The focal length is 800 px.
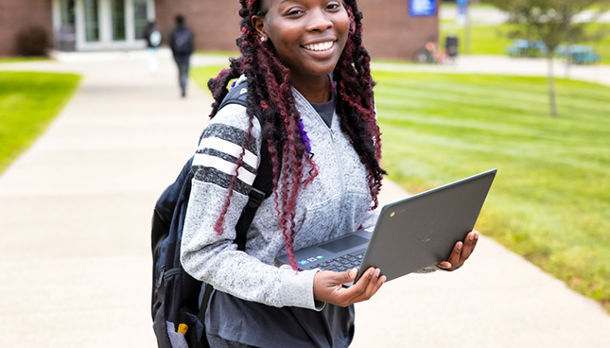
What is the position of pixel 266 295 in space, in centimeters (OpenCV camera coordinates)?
(-9, 29, 191)

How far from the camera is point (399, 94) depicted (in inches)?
762

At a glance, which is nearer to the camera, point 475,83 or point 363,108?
point 363,108

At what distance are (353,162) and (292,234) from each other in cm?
30

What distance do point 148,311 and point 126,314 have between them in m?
0.13

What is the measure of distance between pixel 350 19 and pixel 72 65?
95.6ft

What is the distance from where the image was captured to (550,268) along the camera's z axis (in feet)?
18.3

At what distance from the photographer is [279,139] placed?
196 cm

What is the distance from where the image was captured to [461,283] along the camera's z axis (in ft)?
17.5

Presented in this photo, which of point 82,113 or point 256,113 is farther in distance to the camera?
point 82,113

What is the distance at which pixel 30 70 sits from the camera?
1047 inches

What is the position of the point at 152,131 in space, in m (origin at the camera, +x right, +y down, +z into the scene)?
(-2.33, -0.64, 12.24)

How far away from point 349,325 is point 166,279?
593 millimetres

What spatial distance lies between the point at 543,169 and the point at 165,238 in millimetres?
7420

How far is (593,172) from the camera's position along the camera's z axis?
8.72 metres

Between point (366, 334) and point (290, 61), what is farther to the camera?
point (366, 334)

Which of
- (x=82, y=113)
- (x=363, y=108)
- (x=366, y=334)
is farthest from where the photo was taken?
(x=82, y=113)

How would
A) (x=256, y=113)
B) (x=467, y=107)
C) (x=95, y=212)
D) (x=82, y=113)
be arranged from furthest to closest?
1. (x=467, y=107)
2. (x=82, y=113)
3. (x=95, y=212)
4. (x=256, y=113)

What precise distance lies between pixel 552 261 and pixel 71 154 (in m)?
6.65

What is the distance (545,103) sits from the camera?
19.2 metres

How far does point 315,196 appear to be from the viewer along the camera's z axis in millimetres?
2046

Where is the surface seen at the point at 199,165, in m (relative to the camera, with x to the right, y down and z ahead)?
(-0.25, -0.02, 1.89)

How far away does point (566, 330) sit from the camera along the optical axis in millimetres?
4466
